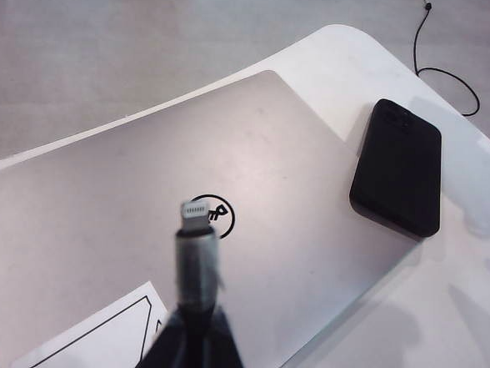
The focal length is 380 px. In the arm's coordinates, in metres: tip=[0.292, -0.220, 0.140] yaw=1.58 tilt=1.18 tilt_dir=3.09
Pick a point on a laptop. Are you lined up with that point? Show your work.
Laptop: at (73, 225)
Going straight down, the gripper lands at: (198, 320)
Gap right in the picture ≈ -0.085 m
Gap up in the picture ≈ 0.107 m
Picture right, in the arm's axes = (cos(yaw), sin(yaw)) = (cos(1.58), sin(1.58)) = (-0.009, 1.000)
Picture up, in the arm's axes = (-sin(yaw), cos(yaw)) = (-1.000, -0.009)
Move = gap right × picture right + gap up × picture up = -0.085 × (-0.009, 1.000) + 0.107 × (-1.000, -0.009) = (-0.106, -0.086) m
Goal = tip + move = (0.292, -0.220) + (-0.106, -0.086) = (0.186, -0.306) m
Length of the move = √((-0.106)² + (-0.086)²) = 0.136 m
Lined up (within 0.02 m)? 0.136 ≥ 0.02, so no
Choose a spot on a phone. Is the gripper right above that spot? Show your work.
Phone: at (396, 186)
Going straight down, the gripper lands at: (198, 320)
Gap right in the picture ≈ 0.179 m
Gap up in the picture ≈ 0.176 m
Picture right, in the arm's axes = (cos(yaw), sin(yaw)) = (cos(1.58), sin(1.58)) = (-0.009, 1.000)
Picture up, in the arm's axes = (-sin(yaw), cos(yaw)) = (-1.000, -0.009)
Move = gap right × picture right + gap up × picture up = 0.179 × (-0.009, 1.000) + 0.176 × (-1.000, -0.009) = (-0.178, 0.177) m
Goal = tip + move = (0.292, -0.220) + (-0.178, 0.177) = (0.114, -0.043) m
Length of the move = √((-0.178)² + 0.177²) = 0.251 m
Lined up (within 0.02 m)? 0.251 ≥ 0.02, so no
